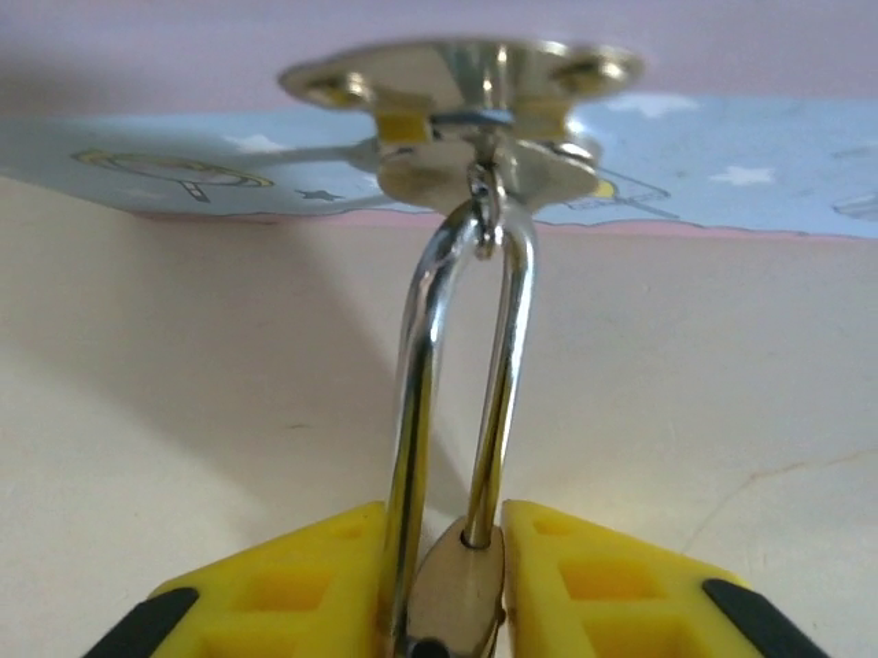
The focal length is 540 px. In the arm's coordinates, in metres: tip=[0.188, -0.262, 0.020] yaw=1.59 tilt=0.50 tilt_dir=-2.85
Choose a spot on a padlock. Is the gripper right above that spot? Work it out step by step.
Padlock: pixel (458, 602)
Going straight down, the gripper lands at: (448, 528)
Error right in the picture ~ 0.004 m
Error up in the picture ~ -0.003 m
Picture right, in the arm's axes = (cos(yaw), sin(yaw)) = (cos(1.59), sin(1.59)) = (-0.019, 1.000)
Picture up, in the arm's axes = (-sin(yaw), cos(yaw)) = (-1.000, -0.019)
Move = error right * picture right + error up * picture up = 0.004 * (-0.019, 1.000) + (-0.003) * (-1.000, -0.019) = (0.003, 0.004) m
New position = tip + move = (0.188, -0.262) + (0.003, 0.004) = (0.191, -0.258) m
Distance to move = sqrt(0.003**2 + 0.004**2) = 0.005 m
Lined up (within 0.02 m)? 0.005 < 0.02, so yes
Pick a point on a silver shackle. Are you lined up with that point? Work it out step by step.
Silver shackle: pixel (420, 369)
Going straight down, the gripper lands at: (448, 528)
Error right in the picture ~ 0.001 m
Error up in the picture ~ 0.029 m
Picture right, in the arm's axes = (cos(yaw), sin(yaw)) = (cos(1.59), sin(1.59)) = (-0.019, 1.000)
Picture up, in the arm's axes = (-sin(yaw), cos(yaw)) = (-1.000, -0.019)
Move = error right * picture right + error up * picture up = 0.001 * (-0.019, 1.000) + 0.029 * (-1.000, -0.019) = (-0.029, 0.000) m
New position = tip + move = (0.188, -0.262) + (-0.029, 0.000) = (0.159, -0.262) m
Distance to move = sqrt((-0.029)**2 + 0.000**2) = 0.029 m
Lined up (within 0.02 m)? 0.029 >= 0.02, so no
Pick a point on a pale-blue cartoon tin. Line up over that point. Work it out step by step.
Pale-blue cartoon tin: pixel (768, 193)
Going straight down, the gripper lands at: (448, 528)
Error right in the picture ~ 0.044 m
Error up in the picture ~ 0.051 m
Picture right, in the arm's axes = (cos(yaw), sin(yaw)) = (cos(1.59), sin(1.59)) = (-0.019, 1.000)
Picture up, in the arm's axes = (-sin(yaw), cos(yaw)) = (-1.000, -0.019)
Move = error right * picture right + error up * picture up = 0.044 * (-0.019, 1.000) + 0.051 * (-1.000, -0.019) = (-0.052, 0.043) m
New position = tip + move = (0.188, -0.262) + (-0.052, 0.043) = (0.136, -0.219) m
Distance to move = sqrt((-0.052)**2 + 0.043**2) = 0.067 m
Lined up already (within 0.02 m)? 0.067 >= 0.02, so no
